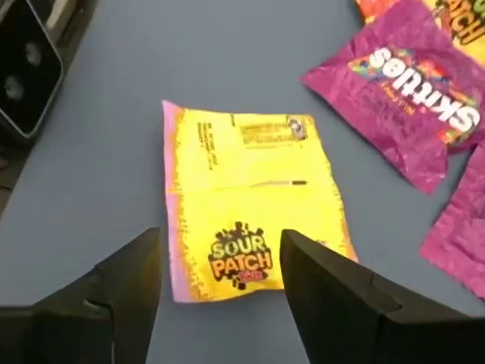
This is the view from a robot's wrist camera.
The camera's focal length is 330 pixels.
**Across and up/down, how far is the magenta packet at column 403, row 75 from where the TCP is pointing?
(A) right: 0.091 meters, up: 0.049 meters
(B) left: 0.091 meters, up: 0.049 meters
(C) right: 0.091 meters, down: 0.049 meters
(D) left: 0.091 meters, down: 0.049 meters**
(A)

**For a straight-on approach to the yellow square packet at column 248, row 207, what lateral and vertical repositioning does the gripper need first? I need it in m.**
Right: 0.011 meters, up: 0.001 meters.

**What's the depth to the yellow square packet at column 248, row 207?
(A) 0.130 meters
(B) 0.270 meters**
(A)

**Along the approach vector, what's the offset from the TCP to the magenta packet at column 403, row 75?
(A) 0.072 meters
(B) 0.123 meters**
(A)

